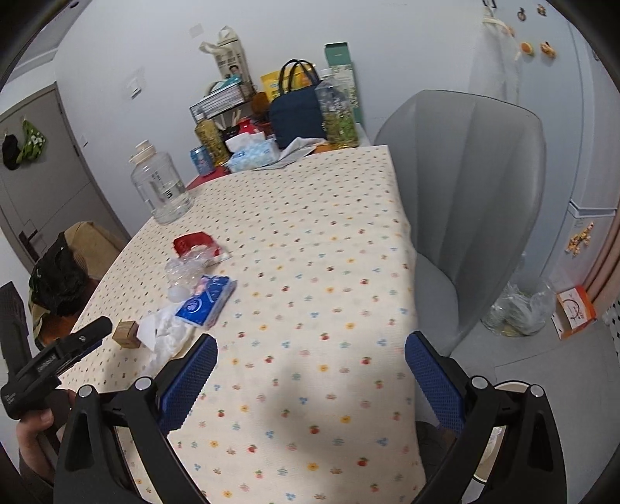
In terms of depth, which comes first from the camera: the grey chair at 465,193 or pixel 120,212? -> the grey chair at 465,193
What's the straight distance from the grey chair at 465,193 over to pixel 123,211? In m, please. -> 2.043 m
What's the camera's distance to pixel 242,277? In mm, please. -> 305 mm
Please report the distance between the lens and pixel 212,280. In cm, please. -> 28.0 cm
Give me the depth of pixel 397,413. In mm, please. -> 149 mm
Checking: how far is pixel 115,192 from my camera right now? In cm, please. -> 126.4 cm
